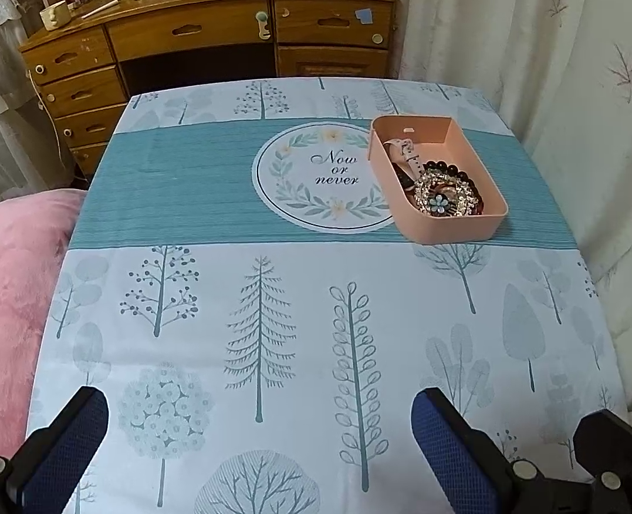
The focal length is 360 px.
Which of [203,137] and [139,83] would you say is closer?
[203,137]

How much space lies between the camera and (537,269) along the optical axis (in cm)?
38.1

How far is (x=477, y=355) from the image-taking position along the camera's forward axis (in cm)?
31.9

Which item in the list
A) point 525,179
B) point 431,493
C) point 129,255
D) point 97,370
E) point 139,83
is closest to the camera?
point 431,493

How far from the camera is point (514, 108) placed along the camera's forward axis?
537 millimetres

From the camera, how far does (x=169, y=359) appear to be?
30.1cm

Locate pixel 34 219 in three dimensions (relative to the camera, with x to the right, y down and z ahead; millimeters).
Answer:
(-547, -89, 553)

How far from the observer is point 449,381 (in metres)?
0.304

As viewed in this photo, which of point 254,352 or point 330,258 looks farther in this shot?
point 330,258

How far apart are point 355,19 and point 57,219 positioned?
0.916 m

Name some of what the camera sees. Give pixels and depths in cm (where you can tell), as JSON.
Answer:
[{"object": "wooden desk", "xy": [211, 30], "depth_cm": 86.7}, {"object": "rhinestone bracelet", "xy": [443, 196]}, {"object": "pale strapped watch", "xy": [405, 158]}, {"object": "pink tray", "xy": [445, 234], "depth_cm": 37.5}, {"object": "tree-print cloth", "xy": [257, 325], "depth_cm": 32.6}]

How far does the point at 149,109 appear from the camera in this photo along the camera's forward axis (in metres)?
0.530

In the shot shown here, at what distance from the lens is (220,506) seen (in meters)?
0.232

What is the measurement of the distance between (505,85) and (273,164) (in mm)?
463

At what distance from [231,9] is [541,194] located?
88.5 cm

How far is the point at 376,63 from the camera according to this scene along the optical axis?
39.07 inches

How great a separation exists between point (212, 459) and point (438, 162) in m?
0.427

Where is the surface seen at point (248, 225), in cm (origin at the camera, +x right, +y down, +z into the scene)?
(-7.3, -3.4, 39.0)
